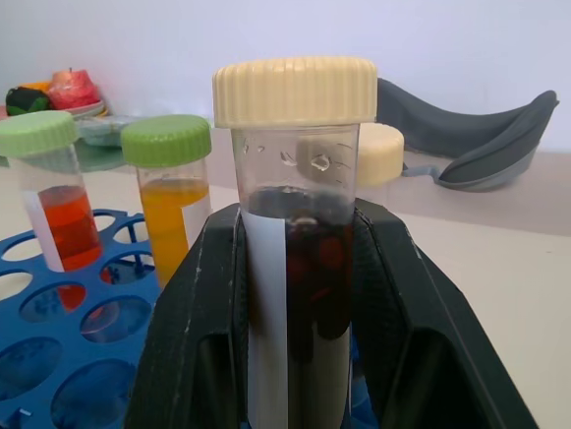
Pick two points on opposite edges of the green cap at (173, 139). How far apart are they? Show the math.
Actual size ≈ 3.3 cm
Edges: (122, 146), (209, 135)
Size in pixels = √((209 - 122)² + (146 - 135)²) = 88 px
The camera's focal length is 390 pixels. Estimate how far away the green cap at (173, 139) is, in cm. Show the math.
Distance = focal length · actual size / size in pixels = 390 · 3.3 / 88 = 14.6 cm
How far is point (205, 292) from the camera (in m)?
0.062
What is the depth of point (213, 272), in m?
0.066
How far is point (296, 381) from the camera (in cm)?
8.0
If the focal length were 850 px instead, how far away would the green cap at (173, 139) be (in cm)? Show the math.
Distance = focal length · actual size / size in pixels = 850 · 3.3 / 88 = 31.9 cm
